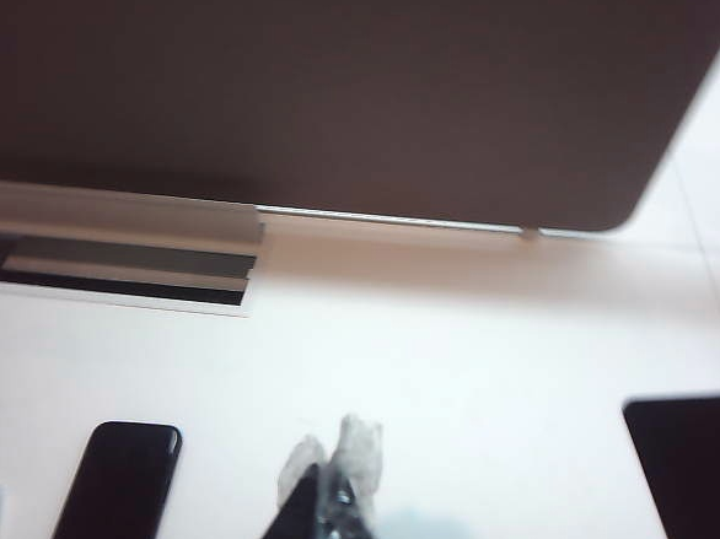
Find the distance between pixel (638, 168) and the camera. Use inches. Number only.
21.9

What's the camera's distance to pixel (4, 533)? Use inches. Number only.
18.9

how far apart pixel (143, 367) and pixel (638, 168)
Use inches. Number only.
21.2

